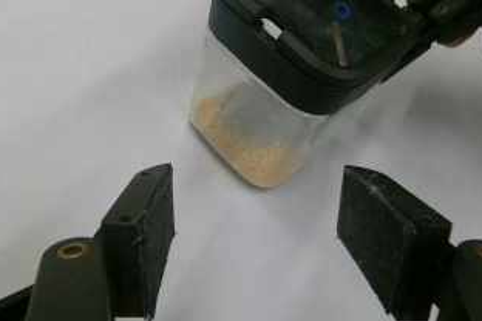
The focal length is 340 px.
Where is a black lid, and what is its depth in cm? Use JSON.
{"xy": [345, 39], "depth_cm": 13.1}
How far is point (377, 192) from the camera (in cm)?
8.5
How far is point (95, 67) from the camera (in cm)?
20.8
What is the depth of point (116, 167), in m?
0.18
